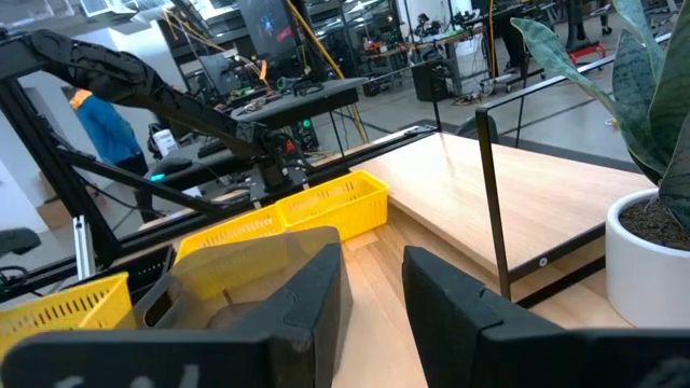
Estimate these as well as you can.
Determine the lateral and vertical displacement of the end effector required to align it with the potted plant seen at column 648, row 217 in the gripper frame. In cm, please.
Right 19.8 centimeters, down 4.1 centimeters.

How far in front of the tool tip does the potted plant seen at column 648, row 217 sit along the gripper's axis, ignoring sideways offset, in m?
0.121 meters.

